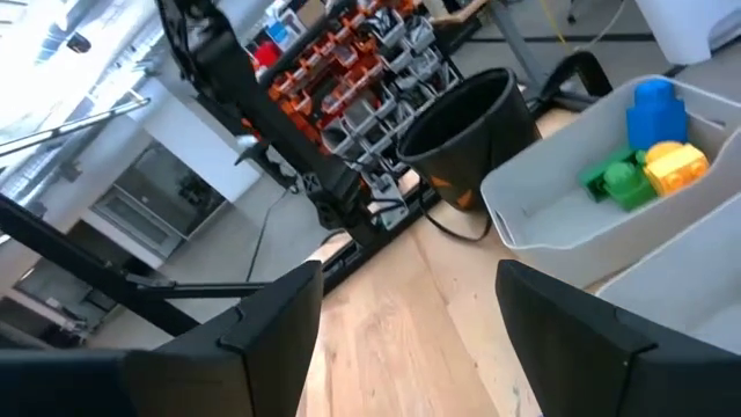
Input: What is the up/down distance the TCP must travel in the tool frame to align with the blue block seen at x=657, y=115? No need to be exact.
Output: 2 centimetres up.
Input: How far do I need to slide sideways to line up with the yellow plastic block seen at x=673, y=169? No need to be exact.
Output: 22 centimetres to the right.
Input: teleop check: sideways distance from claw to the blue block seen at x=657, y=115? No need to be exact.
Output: 24 centimetres to the right.
